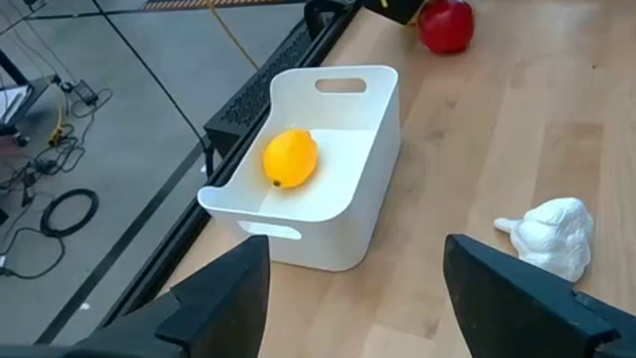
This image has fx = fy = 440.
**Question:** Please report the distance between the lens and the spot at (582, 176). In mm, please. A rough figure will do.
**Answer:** 373

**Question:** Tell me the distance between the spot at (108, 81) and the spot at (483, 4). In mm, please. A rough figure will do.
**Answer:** 2772

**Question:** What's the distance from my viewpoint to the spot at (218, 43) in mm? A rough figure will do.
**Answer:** 2772

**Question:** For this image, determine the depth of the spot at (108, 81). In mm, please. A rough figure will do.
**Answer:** 2840

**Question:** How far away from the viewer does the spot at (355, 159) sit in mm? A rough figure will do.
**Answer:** 458

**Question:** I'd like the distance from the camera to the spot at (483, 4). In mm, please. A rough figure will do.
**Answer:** 612

